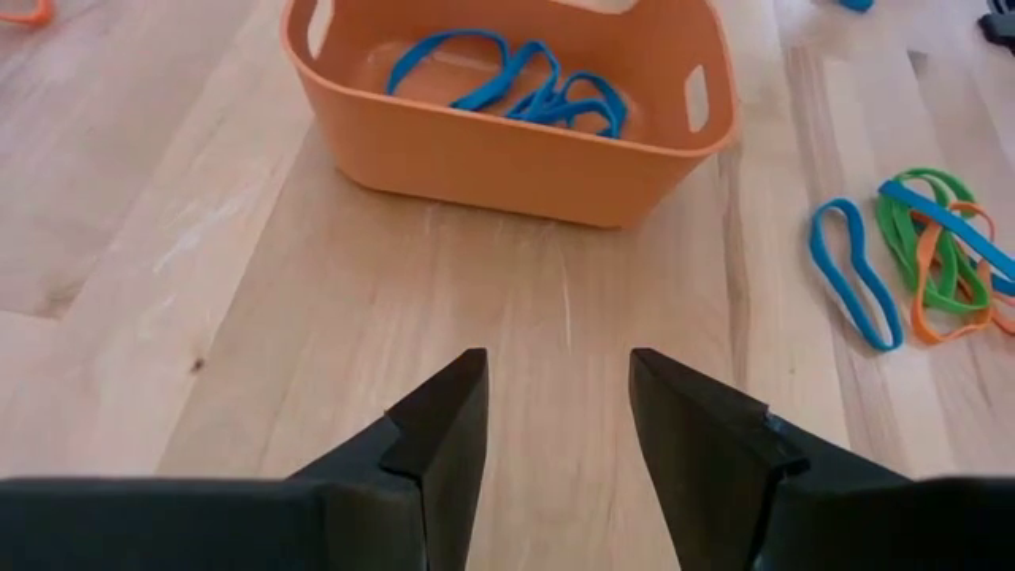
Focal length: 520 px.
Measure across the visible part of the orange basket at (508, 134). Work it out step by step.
Actual span: about 14.2 cm
Opposite edges: (316, 114), (736, 114)
Span in pixels = 736 - 316 = 420 px
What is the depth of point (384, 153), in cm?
17.6
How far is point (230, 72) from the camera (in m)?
0.220
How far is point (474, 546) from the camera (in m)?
0.156
